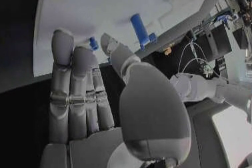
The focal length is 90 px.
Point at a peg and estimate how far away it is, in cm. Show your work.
Pixel: (138, 29)
Opposite edges: (134, 15), (145, 45)
Size in pixels = √((145 − 134)² + (45 − 15)²) = 32 px
Physical size ≈ 4.1 cm
Depth = focal length × physical size / size in pixels = 90 × 4.1 / 32 = 11.5 cm
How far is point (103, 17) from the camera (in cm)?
10.9
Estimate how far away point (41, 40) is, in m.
0.082
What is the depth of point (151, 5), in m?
0.126
